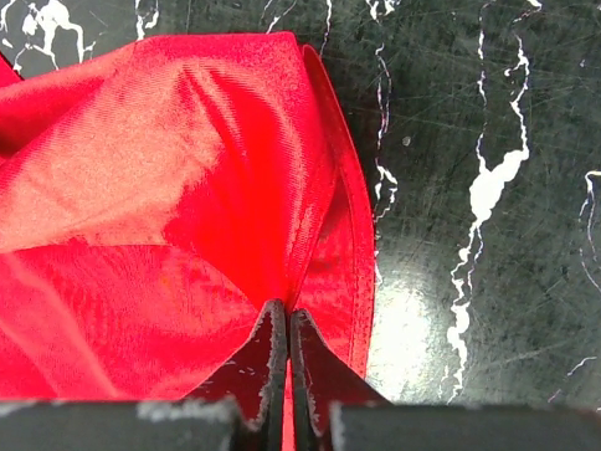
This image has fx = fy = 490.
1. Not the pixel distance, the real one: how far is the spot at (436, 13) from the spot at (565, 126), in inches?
2.3 inches
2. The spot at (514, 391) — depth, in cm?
19.1 centimetres
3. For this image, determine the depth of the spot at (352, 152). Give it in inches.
7.2 inches
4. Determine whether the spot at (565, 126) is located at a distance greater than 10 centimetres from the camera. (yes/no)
Yes
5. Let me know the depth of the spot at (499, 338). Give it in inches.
7.4 inches
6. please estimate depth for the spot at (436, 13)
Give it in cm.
16.8 centimetres
